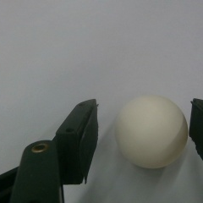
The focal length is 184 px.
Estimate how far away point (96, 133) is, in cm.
10.1
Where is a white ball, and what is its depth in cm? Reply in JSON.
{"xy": [151, 130], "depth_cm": 8.7}
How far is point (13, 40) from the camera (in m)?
0.18
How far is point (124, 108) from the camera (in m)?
0.09
